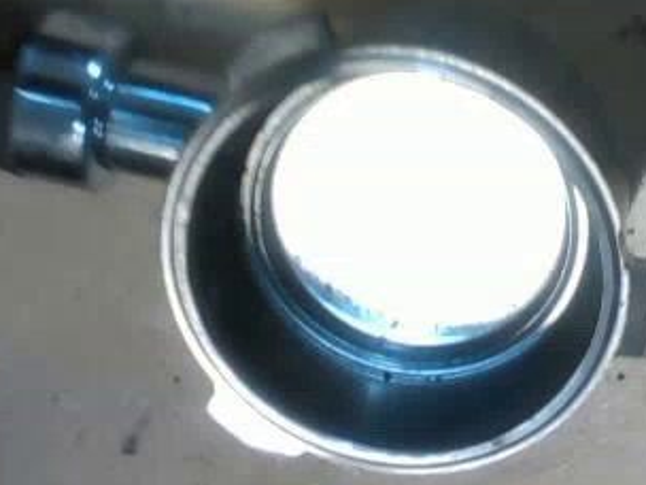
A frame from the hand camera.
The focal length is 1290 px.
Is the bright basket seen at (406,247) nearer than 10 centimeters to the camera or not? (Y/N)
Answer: N
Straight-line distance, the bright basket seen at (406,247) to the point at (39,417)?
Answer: 96 millimeters
